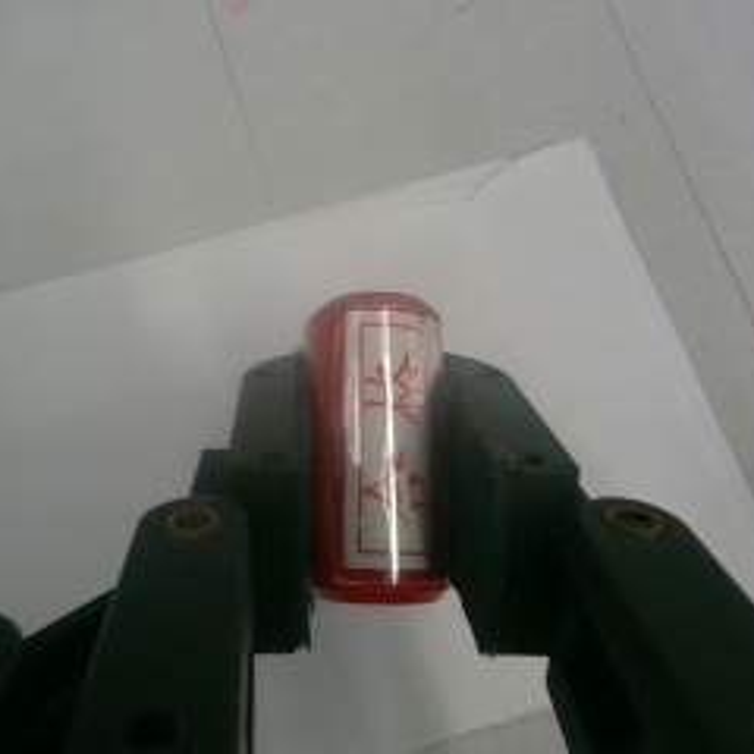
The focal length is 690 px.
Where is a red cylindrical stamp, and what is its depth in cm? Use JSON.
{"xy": [372, 331], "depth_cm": 9.7}
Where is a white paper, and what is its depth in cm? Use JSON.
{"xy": [67, 378], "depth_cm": 13.5}
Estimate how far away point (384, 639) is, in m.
0.124
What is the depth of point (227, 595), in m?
0.060
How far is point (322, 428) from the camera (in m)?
0.094
